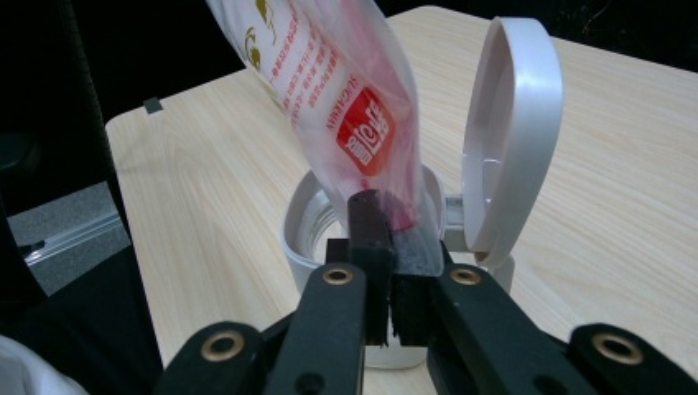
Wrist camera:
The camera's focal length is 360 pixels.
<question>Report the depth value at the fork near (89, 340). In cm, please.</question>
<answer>I don't see the fork anywhere in the frame.</answer>
<question>Give me the range from the camera to the raised lid. In cm, please.</question>
<answer>Approximately 9.3 centimetres.</answer>
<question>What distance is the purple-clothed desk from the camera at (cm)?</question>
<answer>No purple-clothed desk in view, so I can't say.</answer>
<question>hey which is further back, the point at (69, 223) or the container near (308, 226)</question>
<answer>Looks like the point at (69, 223).</answer>
